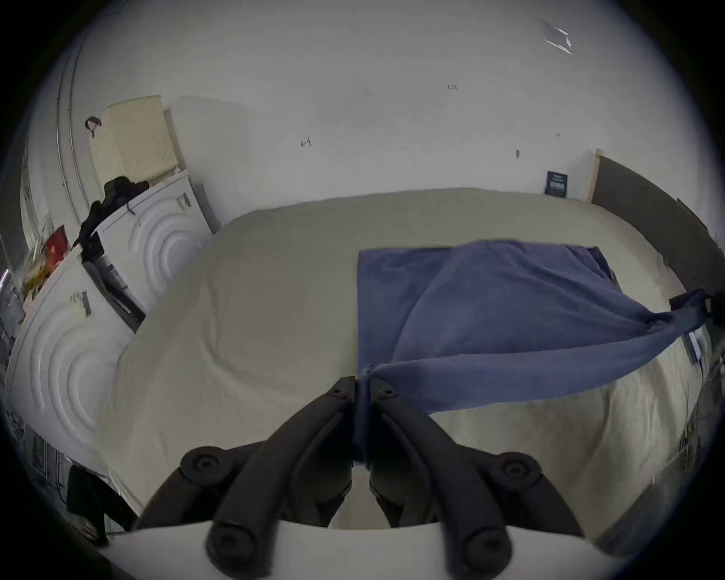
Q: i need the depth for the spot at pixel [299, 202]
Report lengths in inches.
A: 37.6 inches or so.
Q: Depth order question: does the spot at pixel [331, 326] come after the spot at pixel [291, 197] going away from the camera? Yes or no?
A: no
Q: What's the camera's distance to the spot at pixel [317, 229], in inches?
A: Maybe 24.6 inches.
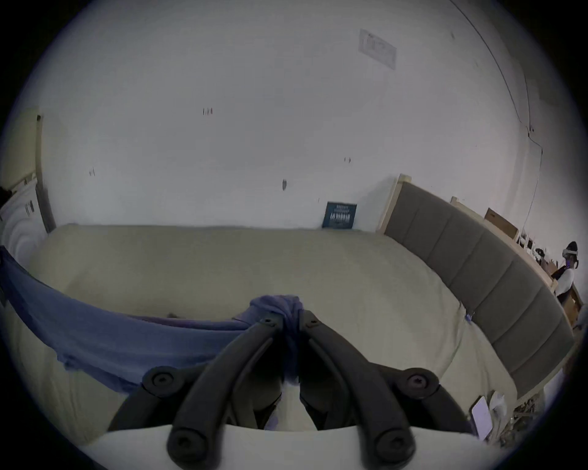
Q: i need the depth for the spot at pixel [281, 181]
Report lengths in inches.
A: 28.1 inches or so.
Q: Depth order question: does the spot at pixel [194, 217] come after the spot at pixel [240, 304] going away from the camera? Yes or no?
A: yes
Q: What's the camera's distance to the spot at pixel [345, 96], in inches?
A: Maybe 22.5 inches.
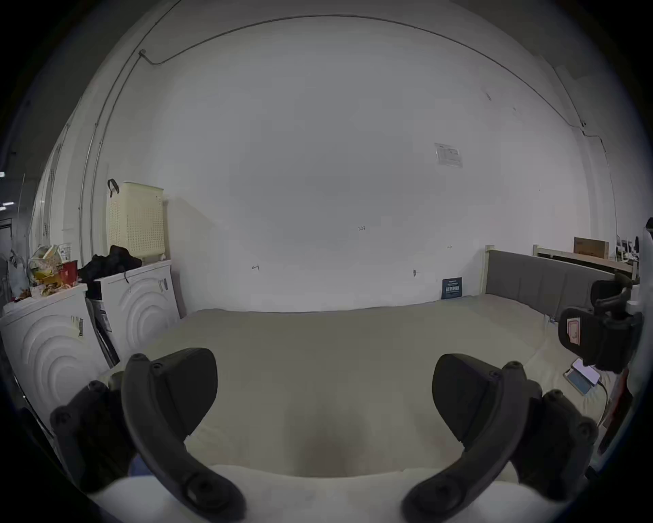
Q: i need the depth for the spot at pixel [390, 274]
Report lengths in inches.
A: 44.6 inches or so.
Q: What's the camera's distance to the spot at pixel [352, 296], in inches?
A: Maybe 45.1 inches.
